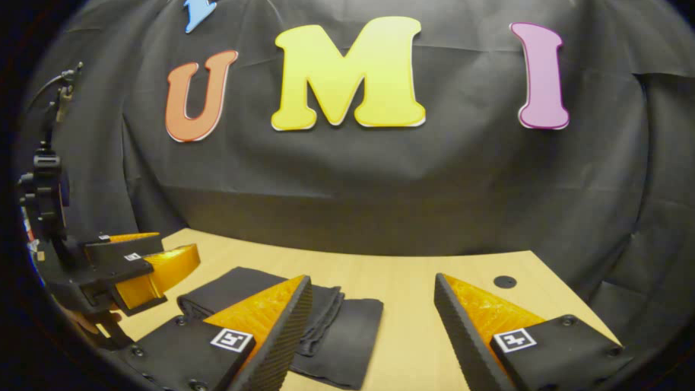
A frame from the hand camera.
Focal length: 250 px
Input: How far apart, point to point, are the surface at (240, 243) and the surface at (493, 332), in cm? No need to be exact.
Output: 75 cm
Input: Guess how far the surface at (440, 50) is from the lens. Give it in cm. No need to be exact.
Output: 42 cm
Input: How much extra depth does the surface at (240, 243) have over the surface at (303, 126), in cm? No need to be exact.
Output: 16 cm
